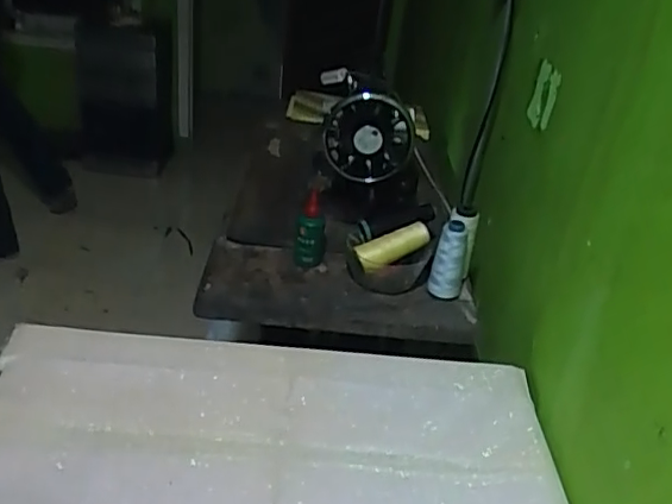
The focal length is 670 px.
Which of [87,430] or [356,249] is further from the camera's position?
[356,249]

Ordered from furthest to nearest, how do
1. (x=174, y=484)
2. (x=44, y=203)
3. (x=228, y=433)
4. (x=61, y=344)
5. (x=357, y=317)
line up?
(x=44, y=203) > (x=357, y=317) > (x=61, y=344) > (x=228, y=433) > (x=174, y=484)

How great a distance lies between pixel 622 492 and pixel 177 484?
0.40m

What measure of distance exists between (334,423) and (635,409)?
30.5 cm

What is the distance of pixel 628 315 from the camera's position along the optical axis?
0.60m

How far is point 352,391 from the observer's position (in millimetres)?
761

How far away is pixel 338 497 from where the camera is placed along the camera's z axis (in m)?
0.64

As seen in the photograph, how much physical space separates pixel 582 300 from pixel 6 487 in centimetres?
57.9

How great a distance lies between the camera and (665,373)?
524mm

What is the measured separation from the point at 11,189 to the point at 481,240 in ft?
5.66

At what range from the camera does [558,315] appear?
736mm

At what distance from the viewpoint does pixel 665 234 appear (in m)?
0.54

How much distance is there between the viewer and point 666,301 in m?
0.54

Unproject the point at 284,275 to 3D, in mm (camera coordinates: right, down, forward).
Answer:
(-72, 33, 950)

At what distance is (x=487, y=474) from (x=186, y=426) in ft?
1.02

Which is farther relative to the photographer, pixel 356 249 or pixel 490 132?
pixel 490 132

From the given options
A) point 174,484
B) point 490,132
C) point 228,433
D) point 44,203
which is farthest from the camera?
point 44,203

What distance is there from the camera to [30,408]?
27.14 inches

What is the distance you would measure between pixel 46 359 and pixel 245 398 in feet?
0.74

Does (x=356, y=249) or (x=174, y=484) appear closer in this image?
(x=174, y=484)

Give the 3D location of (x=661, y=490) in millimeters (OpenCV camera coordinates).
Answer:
(244, 178, 502)

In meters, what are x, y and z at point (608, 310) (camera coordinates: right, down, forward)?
(0.257, 0.056, 0.633)

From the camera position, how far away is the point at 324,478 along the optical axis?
66.2 centimetres
